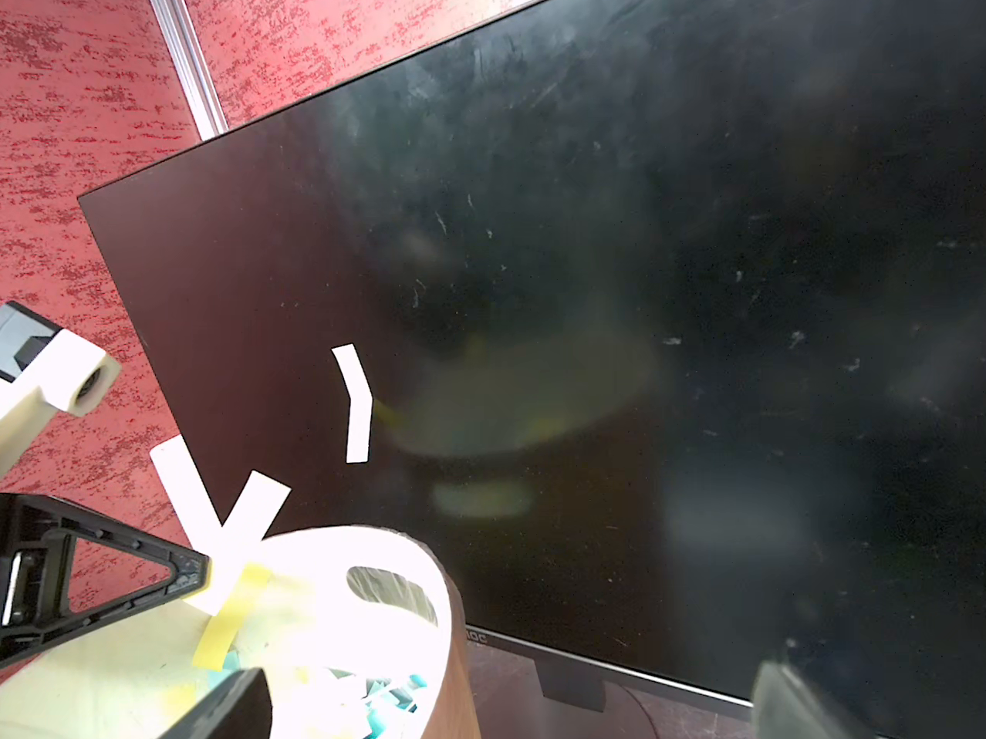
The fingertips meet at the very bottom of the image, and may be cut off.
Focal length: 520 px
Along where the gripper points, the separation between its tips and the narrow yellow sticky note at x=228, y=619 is 197 mm.
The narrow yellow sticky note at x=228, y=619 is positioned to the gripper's left.
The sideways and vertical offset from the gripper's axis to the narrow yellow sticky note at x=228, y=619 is 195 mm left and 199 mm down.
